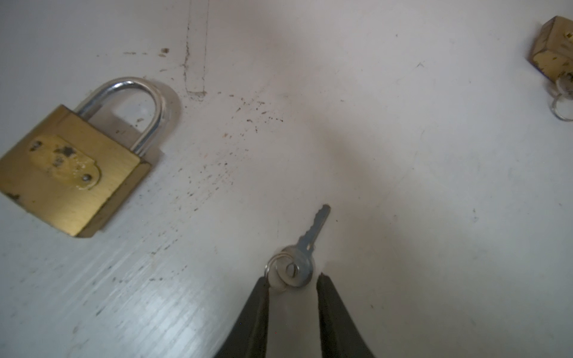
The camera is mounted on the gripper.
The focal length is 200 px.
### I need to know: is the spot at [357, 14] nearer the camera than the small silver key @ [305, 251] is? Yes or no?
no

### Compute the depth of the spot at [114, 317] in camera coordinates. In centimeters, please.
8.8

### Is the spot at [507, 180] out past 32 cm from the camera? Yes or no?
no

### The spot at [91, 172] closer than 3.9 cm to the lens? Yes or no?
no

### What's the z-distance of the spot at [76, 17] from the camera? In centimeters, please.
12.2

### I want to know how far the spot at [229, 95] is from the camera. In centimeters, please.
12.3

